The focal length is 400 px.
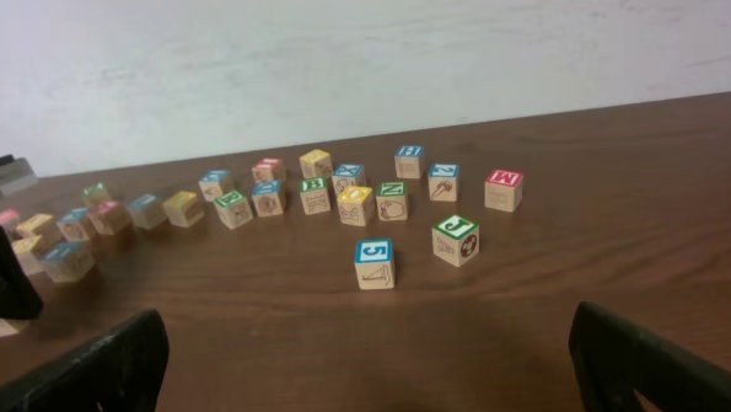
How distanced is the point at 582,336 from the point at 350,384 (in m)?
0.207

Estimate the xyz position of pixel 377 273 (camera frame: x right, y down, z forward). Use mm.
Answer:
(10, 55, 329)

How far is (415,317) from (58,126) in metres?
0.650

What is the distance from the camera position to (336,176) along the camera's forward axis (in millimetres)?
455

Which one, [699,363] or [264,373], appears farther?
[264,373]

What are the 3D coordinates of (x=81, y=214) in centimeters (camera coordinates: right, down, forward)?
(-34.1, 1.0, 47.2)

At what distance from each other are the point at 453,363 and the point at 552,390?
0.061 metres

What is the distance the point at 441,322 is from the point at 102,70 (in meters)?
0.594

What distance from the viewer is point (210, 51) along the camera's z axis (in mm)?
556

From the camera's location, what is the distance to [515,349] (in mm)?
272

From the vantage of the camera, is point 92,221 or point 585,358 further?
point 92,221

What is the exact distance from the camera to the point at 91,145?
0.639 metres

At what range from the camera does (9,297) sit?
0.955 ft

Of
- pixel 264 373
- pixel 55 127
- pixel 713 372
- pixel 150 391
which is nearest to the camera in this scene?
pixel 713 372

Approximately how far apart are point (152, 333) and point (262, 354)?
9.10 inches

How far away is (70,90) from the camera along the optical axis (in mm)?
590

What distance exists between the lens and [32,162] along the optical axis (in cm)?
65.9

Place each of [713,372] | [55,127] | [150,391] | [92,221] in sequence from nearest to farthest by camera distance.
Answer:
[713,372], [150,391], [92,221], [55,127]

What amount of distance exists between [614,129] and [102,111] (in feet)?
2.425

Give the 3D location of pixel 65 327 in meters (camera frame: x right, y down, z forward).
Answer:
(-0.274, 0.111, 0.360)

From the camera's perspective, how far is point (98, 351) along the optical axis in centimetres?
7.3

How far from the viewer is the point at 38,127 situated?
0.624 m
